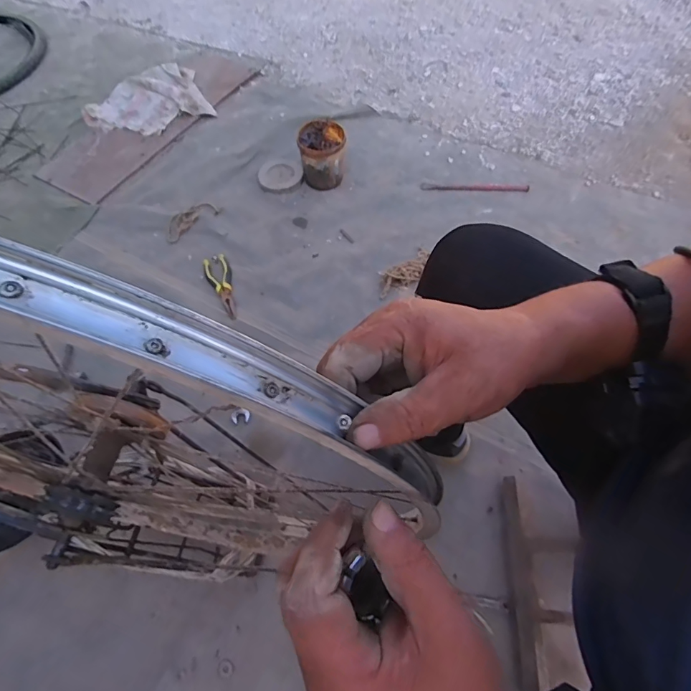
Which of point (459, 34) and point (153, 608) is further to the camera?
point (459, 34)

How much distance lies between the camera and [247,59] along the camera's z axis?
1.44 m

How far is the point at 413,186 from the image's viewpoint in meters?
1.08

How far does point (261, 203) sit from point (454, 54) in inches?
35.23

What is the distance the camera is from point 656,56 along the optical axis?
132.2 centimetres

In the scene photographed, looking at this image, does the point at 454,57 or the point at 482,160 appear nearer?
the point at 482,160

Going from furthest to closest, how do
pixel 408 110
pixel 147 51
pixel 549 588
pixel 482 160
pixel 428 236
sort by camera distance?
pixel 147 51 > pixel 408 110 > pixel 482 160 > pixel 428 236 > pixel 549 588

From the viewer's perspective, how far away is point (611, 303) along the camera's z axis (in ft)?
0.82

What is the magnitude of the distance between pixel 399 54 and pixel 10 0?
1527mm

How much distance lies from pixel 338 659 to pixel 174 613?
2.177 feet

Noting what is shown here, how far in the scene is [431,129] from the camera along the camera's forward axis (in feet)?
4.15

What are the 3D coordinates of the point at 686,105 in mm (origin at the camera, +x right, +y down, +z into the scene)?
(968, -681, 1218)

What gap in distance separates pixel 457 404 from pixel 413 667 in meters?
0.11

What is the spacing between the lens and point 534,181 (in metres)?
1.10

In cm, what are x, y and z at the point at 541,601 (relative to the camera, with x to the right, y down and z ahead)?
(30.9, 40.4, 67.7)

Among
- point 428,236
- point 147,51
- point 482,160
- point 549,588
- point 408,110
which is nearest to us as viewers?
point 549,588

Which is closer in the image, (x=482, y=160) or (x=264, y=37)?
(x=482, y=160)

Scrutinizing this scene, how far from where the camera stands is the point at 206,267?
99.8 centimetres

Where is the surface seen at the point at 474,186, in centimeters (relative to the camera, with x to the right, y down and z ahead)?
(33.5, -41.4, 111.8)

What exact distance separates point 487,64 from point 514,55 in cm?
10.1

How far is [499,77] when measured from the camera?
53.60 inches

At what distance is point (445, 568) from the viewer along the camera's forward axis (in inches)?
27.96

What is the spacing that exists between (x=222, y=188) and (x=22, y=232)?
497 mm
